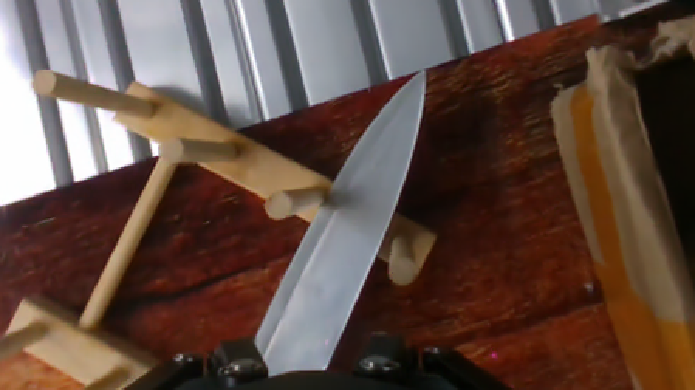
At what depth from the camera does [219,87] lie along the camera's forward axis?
0.33 metres

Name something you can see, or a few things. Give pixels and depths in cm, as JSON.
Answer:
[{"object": "cardboard box", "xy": [691, 194], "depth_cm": 24.8}, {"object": "blade", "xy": [344, 248], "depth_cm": 30.1}]

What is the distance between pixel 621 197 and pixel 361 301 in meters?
0.15

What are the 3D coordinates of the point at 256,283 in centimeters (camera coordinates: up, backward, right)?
(-4.2, -33.0, -4.3)

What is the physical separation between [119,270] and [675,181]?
237 mm

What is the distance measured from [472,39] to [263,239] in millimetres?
136

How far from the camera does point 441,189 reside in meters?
0.33

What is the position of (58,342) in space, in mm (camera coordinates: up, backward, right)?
(-67, -321, -133)

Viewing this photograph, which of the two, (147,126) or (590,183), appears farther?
(147,126)

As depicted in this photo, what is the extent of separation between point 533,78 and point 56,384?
0.877ft

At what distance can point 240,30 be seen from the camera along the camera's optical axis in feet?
1.09

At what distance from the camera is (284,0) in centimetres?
33.1

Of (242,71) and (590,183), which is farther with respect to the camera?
(242,71)

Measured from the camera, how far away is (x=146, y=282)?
0.33 meters

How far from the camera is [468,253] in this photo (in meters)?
0.33

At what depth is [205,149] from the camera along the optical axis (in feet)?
0.93

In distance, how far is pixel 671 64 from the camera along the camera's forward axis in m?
0.23
